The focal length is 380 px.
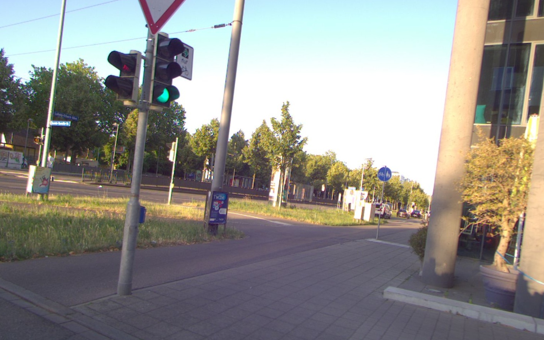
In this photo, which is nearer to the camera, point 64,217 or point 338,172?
point 64,217

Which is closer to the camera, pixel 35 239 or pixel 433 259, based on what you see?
pixel 35 239

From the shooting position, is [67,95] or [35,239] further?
[67,95]

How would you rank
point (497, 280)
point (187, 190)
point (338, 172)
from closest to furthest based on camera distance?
point (497, 280), point (187, 190), point (338, 172)

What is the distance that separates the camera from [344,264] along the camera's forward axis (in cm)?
858

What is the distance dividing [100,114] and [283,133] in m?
42.3

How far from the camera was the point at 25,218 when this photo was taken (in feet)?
30.3

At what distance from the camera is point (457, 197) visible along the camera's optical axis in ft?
24.3

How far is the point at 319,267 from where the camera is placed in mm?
7915

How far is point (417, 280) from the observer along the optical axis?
7.91m

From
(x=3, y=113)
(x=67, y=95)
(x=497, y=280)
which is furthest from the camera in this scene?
(x=67, y=95)

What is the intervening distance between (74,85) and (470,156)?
54.9 meters

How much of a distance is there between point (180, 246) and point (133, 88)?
495 cm

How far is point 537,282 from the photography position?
212 inches

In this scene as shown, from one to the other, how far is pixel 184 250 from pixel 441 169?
18.3 ft

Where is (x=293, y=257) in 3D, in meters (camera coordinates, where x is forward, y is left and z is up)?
(8.71, -0.49, -1.97)

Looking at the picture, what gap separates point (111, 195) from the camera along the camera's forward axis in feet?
70.7

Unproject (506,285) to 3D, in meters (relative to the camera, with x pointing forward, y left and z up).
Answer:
(6.02, -3.84, -1.82)

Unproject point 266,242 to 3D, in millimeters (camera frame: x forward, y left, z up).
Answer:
(10783, 163, -2014)

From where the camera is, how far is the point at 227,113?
1071 cm

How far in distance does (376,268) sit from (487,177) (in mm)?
3537

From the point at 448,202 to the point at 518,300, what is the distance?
2.26m

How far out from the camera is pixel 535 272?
17.8ft
